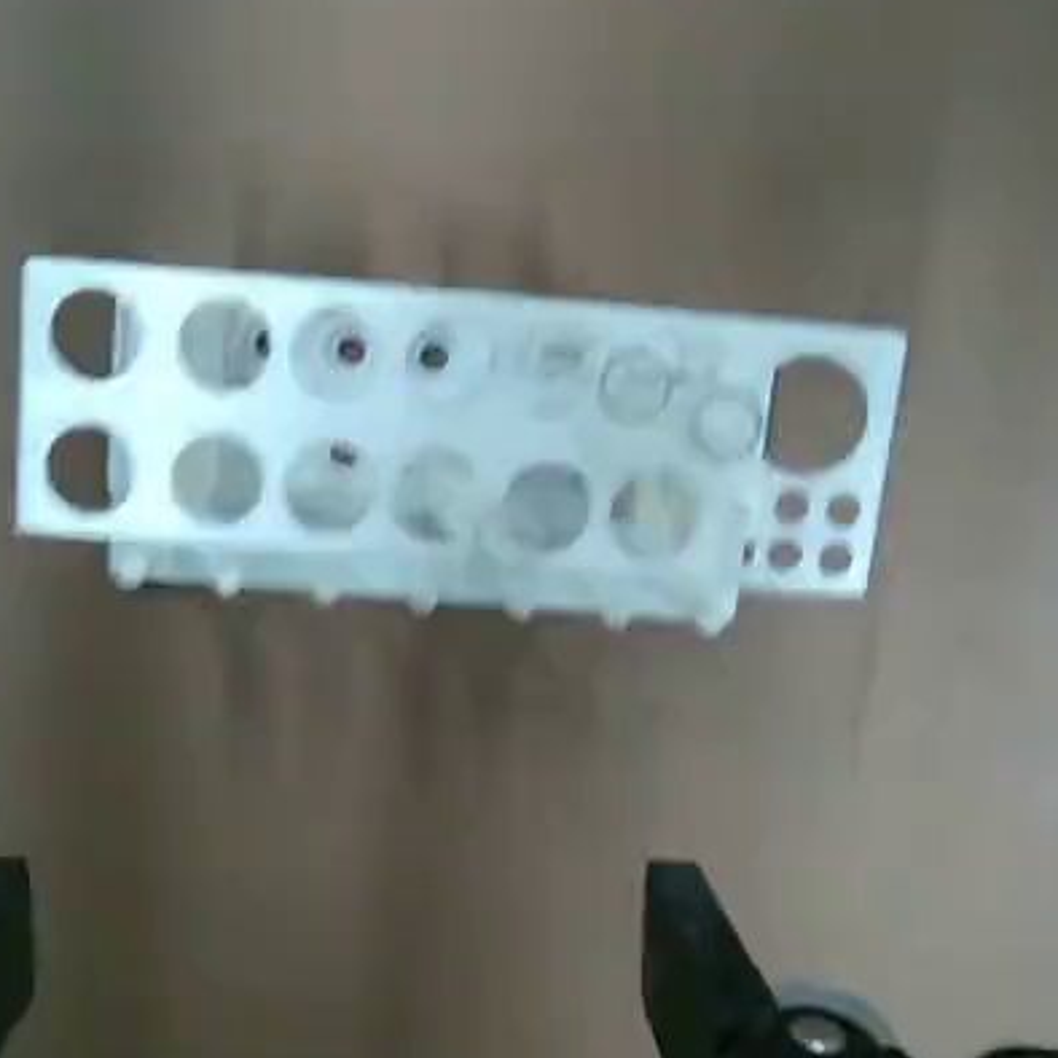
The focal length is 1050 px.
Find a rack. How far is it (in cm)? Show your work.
Pixel: (449, 441)
Edges: (18, 415), (885, 487)
Size in pixels = sqrt((885 - 18)**2 + (487 - 415)**2) = 870 px
True size ~ 22.2 cm
Depth = focal length * true size / size in pixels = 1050 * 22.2 / 870 = 26.8 cm
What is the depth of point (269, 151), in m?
0.34
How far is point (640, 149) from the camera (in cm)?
34.4
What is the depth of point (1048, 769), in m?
0.38
